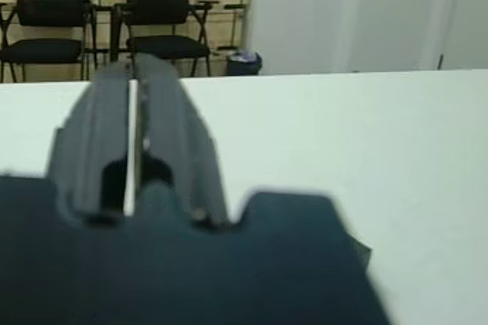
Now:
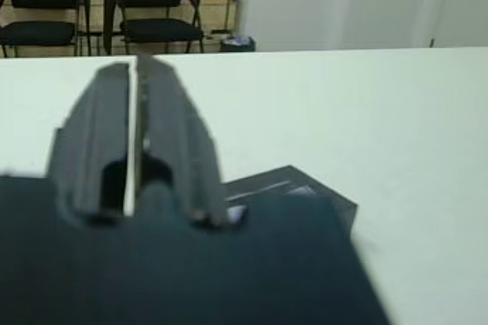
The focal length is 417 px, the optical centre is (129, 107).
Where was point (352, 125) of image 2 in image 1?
[362, 154]
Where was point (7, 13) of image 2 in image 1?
[15, 31]
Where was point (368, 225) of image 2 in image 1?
[381, 267]
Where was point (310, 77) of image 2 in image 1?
[318, 101]
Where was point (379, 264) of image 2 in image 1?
[393, 312]
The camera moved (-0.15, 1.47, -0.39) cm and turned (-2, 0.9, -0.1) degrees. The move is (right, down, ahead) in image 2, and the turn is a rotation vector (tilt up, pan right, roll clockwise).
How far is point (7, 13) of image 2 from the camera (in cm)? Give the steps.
In image 1: (15, 31)
Lens distortion: small
Without the rotation = (15, 31) rotated by (2, -0.9, 0.1) degrees = (7, 15)
Disparity in y = 15 − 13 = 2 px, too small to triangulate
Estimated depth ≈ 278.2 cm
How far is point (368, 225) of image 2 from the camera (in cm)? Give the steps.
In image 1: (381, 267)
Lens distortion: small
Without the rotation = (381, 267) rotated by (2, -0.9, 0.1) degrees = (369, 250)
Disparity in y = 250 − 225 = 25 px
Pixels from centre = 250 − 107 = 143 px
Depth = (focal length × move down − pixels from centre × move ahead) ÷ disparity = (417 × 1.47 − 143 × (-0.39)) ÷ 25 = (612.99 − (-55.77)) ÷ 25 = 668.76 ÷ 25 = 26.8 cm
